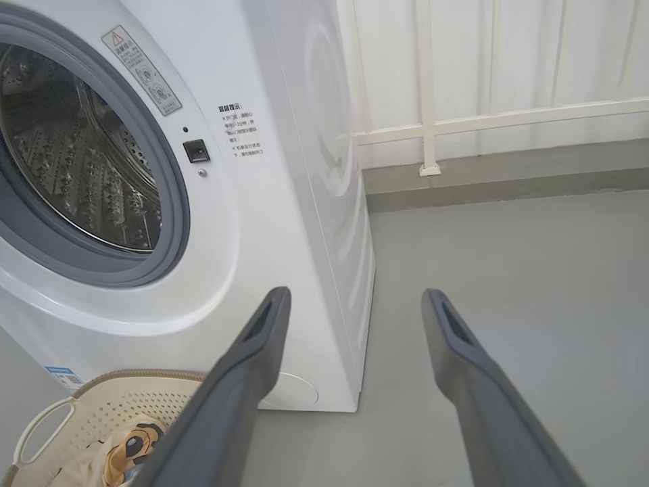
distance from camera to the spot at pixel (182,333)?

19.1 inches.

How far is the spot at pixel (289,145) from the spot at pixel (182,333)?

12.7 inches.

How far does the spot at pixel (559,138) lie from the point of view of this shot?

42.3 inches.

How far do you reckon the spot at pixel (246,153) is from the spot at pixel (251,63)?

3.0 inches.

